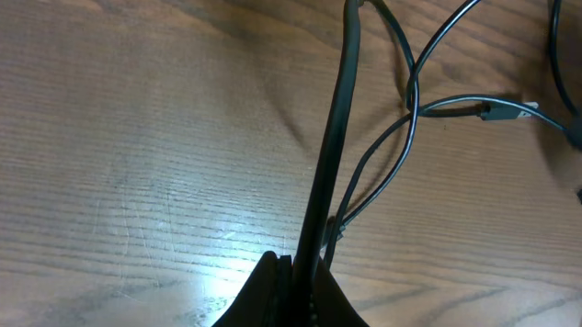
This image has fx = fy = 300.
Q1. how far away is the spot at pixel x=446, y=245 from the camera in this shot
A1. Somewhere near 0.266 metres.

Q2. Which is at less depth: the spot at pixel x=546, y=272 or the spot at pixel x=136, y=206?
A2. It looks like the spot at pixel x=136, y=206 is nearer.

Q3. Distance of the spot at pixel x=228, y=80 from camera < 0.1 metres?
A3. nope

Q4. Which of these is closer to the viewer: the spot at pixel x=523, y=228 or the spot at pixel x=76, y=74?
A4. The spot at pixel x=76, y=74.

